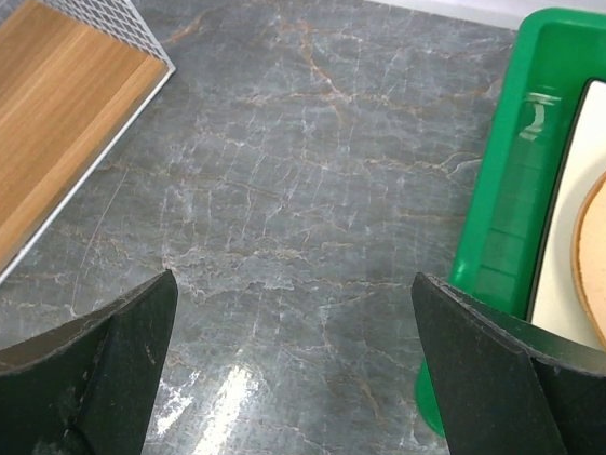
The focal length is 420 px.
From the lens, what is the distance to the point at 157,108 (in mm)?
346

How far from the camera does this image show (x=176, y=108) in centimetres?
34.3

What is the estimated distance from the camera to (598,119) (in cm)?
25.6

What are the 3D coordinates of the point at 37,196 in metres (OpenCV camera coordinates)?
(-0.203, -0.024, 0.318)

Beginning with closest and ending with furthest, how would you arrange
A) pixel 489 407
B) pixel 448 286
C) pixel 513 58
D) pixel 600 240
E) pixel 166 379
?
pixel 489 407 → pixel 448 286 → pixel 600 240 → pixel 513 58 → pixel 166 379

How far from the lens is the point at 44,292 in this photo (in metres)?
0.303

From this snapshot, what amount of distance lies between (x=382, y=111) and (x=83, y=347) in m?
0.272

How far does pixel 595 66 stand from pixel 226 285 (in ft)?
0.891

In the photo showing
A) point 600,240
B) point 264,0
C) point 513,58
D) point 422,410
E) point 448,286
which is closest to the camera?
point 448,286

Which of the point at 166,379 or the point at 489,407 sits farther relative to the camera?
the point at 166,379

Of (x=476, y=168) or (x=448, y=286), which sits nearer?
(x=448, y=286)

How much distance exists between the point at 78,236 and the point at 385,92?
0.838 ft

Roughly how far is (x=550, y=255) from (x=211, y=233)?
0.704 feet

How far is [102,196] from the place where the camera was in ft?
1.064

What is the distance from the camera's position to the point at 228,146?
0.322 meters

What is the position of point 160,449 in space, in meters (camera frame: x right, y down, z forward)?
(-0.087, 0.135, 0.254)

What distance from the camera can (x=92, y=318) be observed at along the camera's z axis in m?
0.102

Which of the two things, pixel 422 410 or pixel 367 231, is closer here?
pixel 422 410

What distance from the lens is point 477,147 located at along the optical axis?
290 millimetres

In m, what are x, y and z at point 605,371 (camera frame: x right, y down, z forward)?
(0.048, 0.023, 0.066)

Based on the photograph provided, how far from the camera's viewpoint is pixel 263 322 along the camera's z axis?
0.271 m

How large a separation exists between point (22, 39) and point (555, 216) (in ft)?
1.522

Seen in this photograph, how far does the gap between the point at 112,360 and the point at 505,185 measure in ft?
0.846
